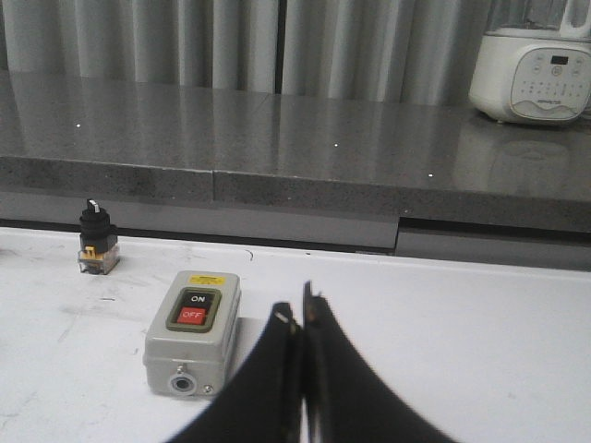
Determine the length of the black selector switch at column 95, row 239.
2.9 inches or so.
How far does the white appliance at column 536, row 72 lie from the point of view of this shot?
About 32.6 inches.
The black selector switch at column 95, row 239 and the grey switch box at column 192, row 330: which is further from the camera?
It would be the black selector switch.
